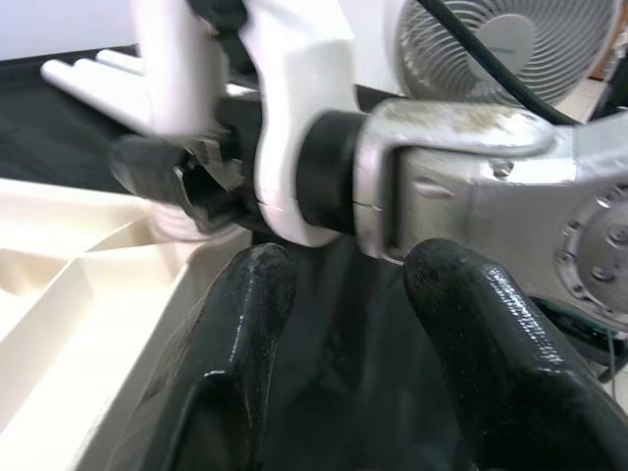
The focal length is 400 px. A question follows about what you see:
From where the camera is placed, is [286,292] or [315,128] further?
[315,128]

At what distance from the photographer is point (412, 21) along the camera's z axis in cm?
49.2

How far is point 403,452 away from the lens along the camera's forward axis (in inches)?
6.69

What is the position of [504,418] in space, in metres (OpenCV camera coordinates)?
(0.028, 0.028, 0.061)

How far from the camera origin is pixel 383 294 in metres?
0.25

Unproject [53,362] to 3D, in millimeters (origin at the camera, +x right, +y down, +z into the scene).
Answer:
(-128, 62, 189)

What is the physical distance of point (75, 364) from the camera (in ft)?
0.62

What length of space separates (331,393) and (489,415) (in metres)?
0.14

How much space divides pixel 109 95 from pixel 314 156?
344 mm

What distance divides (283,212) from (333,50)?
0.06 metres

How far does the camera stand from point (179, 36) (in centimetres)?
15.1

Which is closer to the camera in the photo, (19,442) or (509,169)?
(509,169)

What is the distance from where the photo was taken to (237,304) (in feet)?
0.22

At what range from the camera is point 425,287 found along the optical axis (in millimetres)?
90

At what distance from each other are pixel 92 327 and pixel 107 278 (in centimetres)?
2.6

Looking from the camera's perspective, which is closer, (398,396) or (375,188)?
(375,188)

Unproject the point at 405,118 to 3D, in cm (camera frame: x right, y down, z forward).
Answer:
(2.6, -3.5, 12.2)

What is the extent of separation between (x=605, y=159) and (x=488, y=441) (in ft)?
0.25

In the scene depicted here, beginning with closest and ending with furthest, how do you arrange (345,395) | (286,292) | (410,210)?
(286,292) → (410,210) → (345,395)

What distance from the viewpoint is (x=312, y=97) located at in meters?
0.13

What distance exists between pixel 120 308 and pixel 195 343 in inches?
7.05

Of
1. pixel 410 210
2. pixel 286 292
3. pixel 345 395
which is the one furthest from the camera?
pixel 345 395

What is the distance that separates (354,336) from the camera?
0.22m
